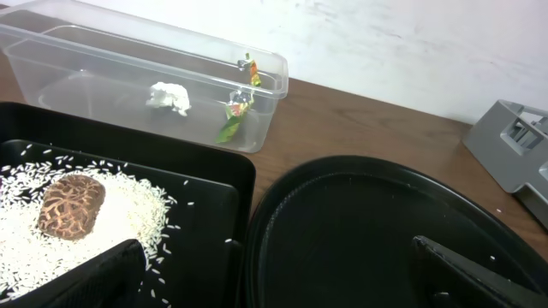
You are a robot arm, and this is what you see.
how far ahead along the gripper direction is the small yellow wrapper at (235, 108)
About 246 mm.

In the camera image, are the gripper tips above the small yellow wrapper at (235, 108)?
No.

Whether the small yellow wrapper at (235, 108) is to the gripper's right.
no

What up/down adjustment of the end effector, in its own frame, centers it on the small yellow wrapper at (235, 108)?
23 mm down.

